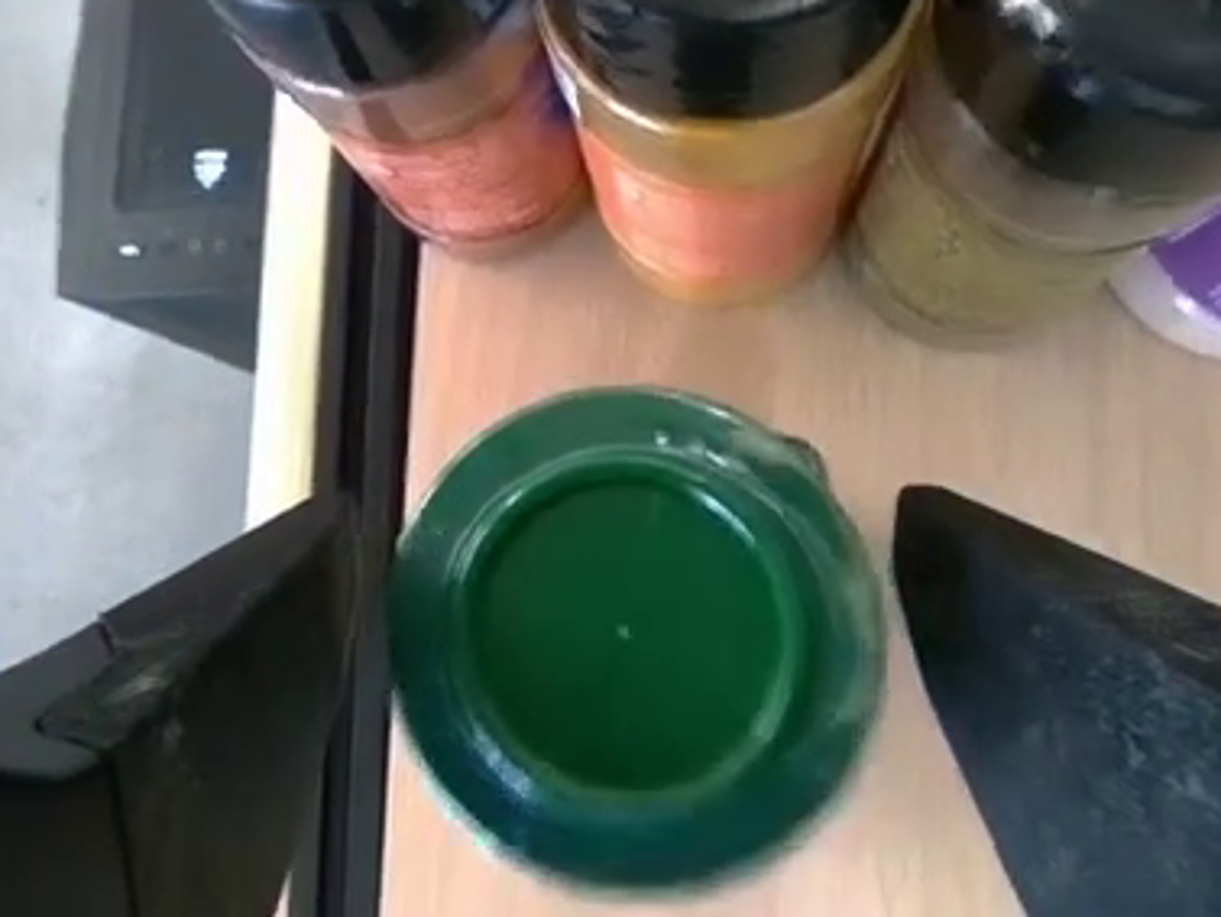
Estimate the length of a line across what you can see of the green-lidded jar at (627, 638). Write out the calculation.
Actual span ≈ 4.1 cm
Edge pixels: (390, 638), (885, 638)
Apparent span = 885 − 390 = 495 px
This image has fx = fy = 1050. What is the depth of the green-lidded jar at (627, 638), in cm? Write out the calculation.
Distance = focal length × actual span ÷ apparent span = 1050 × 4.1 ÷ 495 = 8.7 cm
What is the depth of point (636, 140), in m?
0.13
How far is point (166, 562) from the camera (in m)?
1.10
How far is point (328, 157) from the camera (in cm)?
25.3
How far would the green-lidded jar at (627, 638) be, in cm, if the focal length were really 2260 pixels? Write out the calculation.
Distance = focal length × actual span ÷ apparent span = 2260 × 4.1 ÷ 495 = 18.7 cm
